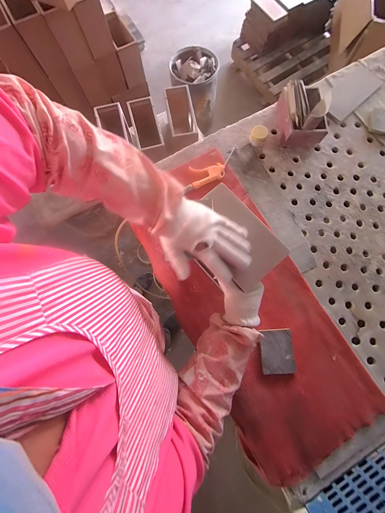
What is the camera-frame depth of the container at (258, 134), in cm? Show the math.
Opposite edges: (258, 124), (258, 146)
Actual size across the view ≈ 7.9 cm
Apparent size = 146 - 124 = 22 px
Focal length ≈ 190 px
Depth = focal length · actual size / apparent size = 190 · 7.9 / 22 = 68.2 cm
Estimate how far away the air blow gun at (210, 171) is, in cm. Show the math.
Opposite edges: (184, 192), (236, 147)
Actual size across the view ≈ 24.9 cm
Apparent size = √((236 - 184)² + (192 - 147)²) = 69 px
Depth = focal length · actual size / apparent size = 190 · 24.9 / 69 = 68.6 cm
